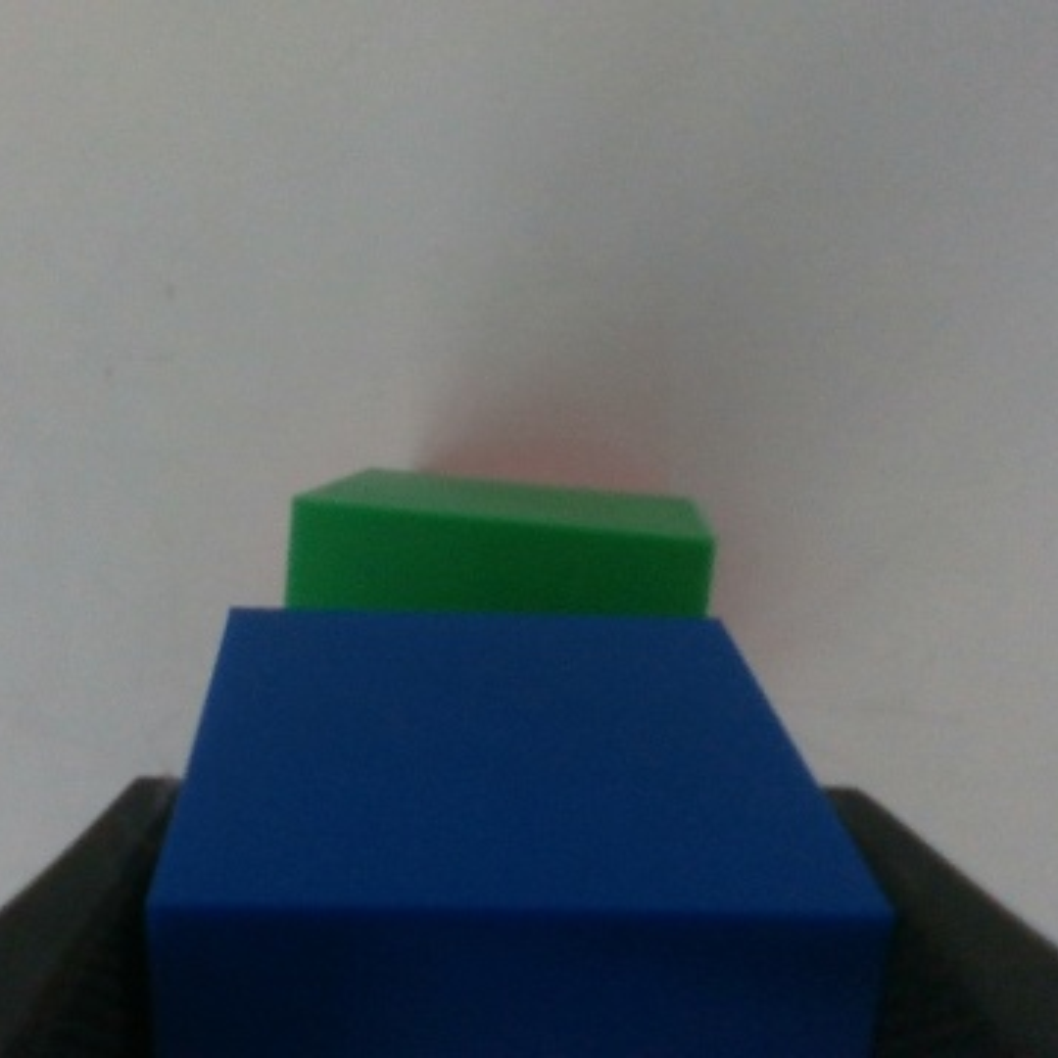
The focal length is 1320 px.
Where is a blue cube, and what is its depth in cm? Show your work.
Position in the image: (509, 856)
Opposite edges: (168, 834), (844, 834)
Span in pixels = 844 − 168 = 676 px
True span ≈ 5.4 cm
Distance from the camera = focal length × true span / span in pixels = 1320 × 5.4 / 676 = 10.5 cm
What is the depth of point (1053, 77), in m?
0.230
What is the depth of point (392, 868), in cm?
10.4
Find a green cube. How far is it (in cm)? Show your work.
Position in the image: (409, 542)
Opposite edges: (293, 538), (713, 547)
Span in pixels = √((713 − 293)² + (547 − 538)²) = 420 px
True span ≈ 5.7 cm
Distance from the camera = focal length × true span / span in pixels = 1320 × 5.7 / 420 = 17.9 cm
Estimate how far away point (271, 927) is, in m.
0.098
